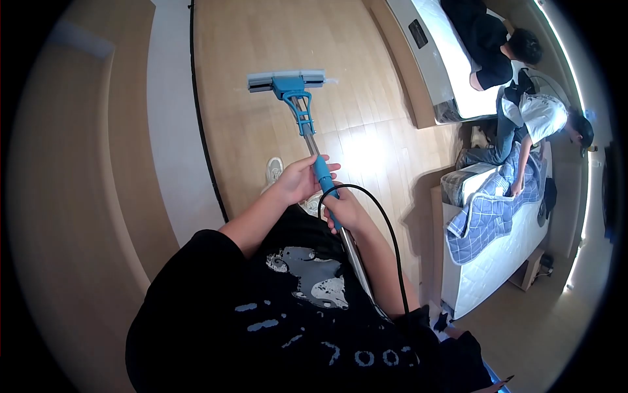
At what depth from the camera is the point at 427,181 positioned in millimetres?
1476

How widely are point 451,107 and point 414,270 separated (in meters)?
1.448

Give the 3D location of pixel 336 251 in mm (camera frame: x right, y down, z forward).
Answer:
(43, 105, 351)

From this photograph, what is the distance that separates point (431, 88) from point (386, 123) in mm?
445

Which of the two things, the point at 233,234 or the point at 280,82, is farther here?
the point at 280,82

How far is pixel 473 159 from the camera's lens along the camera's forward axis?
51.18 inches

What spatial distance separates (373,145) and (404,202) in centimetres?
50.7

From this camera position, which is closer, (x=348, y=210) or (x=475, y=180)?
(x=348, y=210)

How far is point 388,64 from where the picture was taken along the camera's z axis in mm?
1305

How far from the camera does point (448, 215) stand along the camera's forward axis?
3.819 ft

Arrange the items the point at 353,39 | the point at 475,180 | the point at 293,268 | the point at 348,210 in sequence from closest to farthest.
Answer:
the point at 293,268
the point at 348,210
the point at 475,180
the point at 353,39

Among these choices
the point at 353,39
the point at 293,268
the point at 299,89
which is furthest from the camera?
the point at 353,39

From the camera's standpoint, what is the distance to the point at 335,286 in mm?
304

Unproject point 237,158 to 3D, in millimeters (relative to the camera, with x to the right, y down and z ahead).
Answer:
(-523, -239, 1336)

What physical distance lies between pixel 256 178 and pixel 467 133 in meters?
1.922

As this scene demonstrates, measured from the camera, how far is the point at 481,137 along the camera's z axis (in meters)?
1.495

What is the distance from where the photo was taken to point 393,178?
1436 millimetres

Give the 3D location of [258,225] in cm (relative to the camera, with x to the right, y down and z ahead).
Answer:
(-11.0, 6.7, 39.4)

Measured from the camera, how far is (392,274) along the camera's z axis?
13.32 inches

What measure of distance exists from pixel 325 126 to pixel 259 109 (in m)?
0.469

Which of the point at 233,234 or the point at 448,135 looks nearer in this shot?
the point at 233,234

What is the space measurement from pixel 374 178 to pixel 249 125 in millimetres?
976

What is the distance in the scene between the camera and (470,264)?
103.1 centimetres
